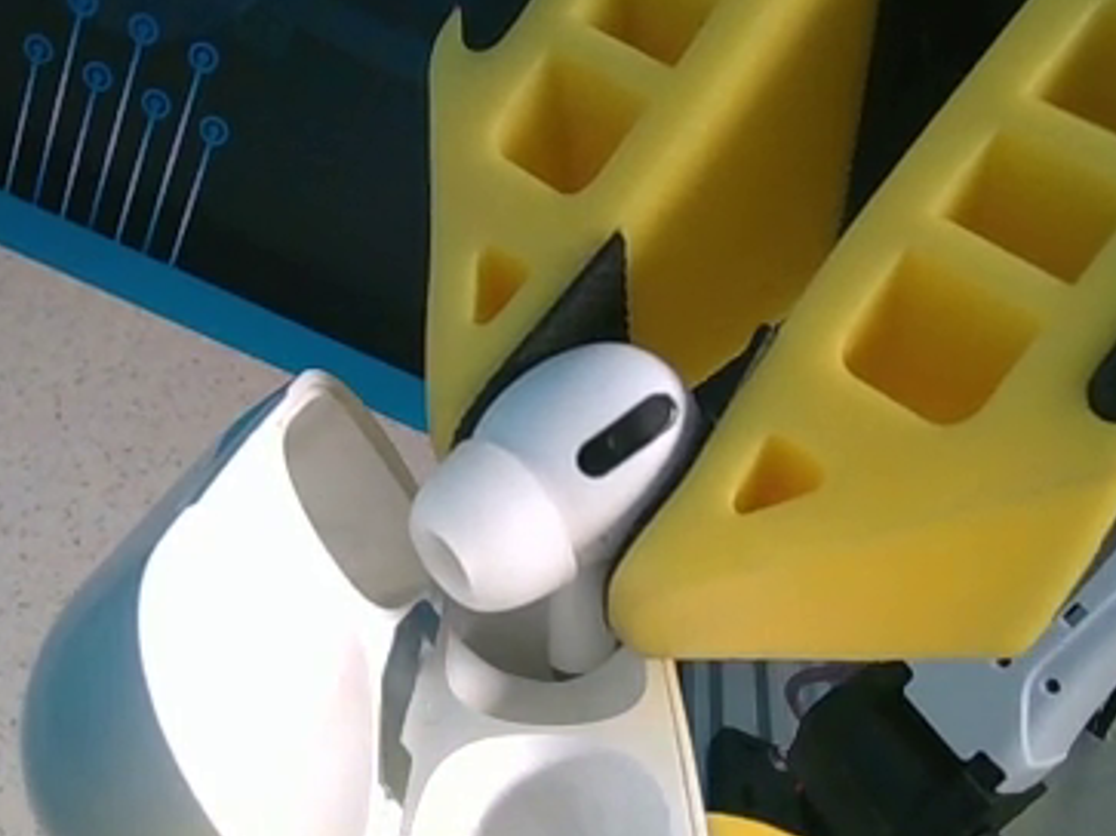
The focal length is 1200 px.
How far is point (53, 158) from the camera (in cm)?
73.1
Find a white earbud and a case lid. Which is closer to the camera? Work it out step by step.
White earbud: pixel (542, 502), depth ≈ 8.4 cm
Case lid: pixel (189, 702), depth ≈ 6.3 cm
Depths: 6.3 < 8.4
Closer to the camera: case lid
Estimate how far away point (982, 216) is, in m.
0.088
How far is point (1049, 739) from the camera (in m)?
0.423
